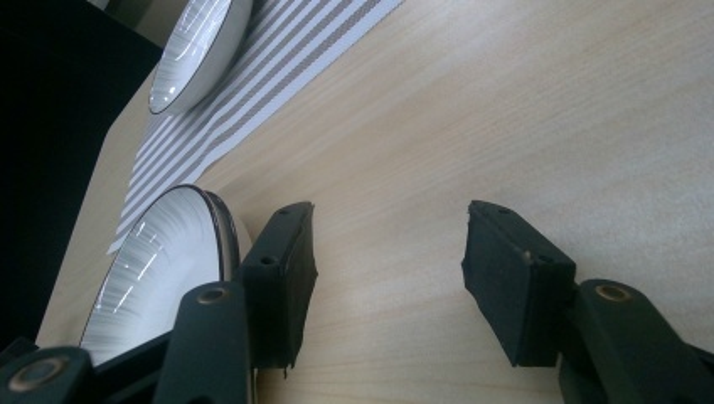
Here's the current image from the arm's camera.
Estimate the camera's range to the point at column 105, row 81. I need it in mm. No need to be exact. 1370 mm
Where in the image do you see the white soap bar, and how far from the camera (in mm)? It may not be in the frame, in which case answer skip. skip
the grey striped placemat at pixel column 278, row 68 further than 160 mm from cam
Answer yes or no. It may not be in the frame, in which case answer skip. Yes
